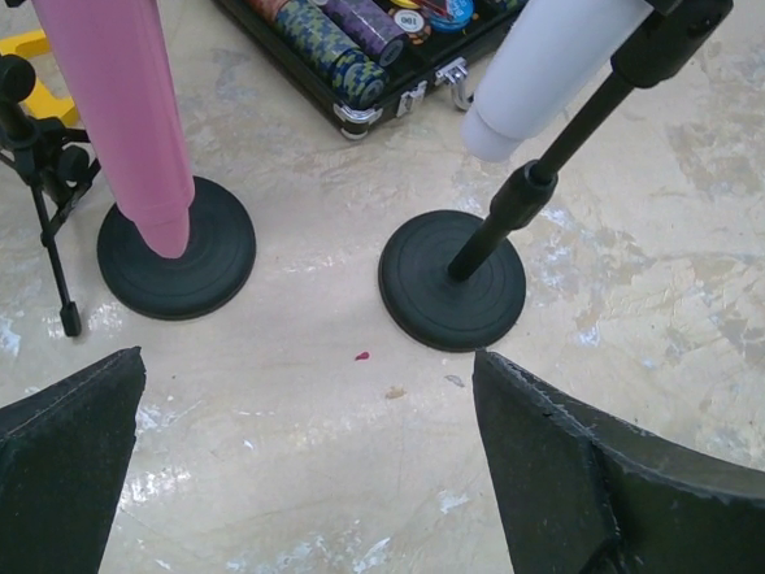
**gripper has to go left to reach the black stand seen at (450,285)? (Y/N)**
N

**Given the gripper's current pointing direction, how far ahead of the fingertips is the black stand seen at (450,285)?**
It's 17.7 cm.

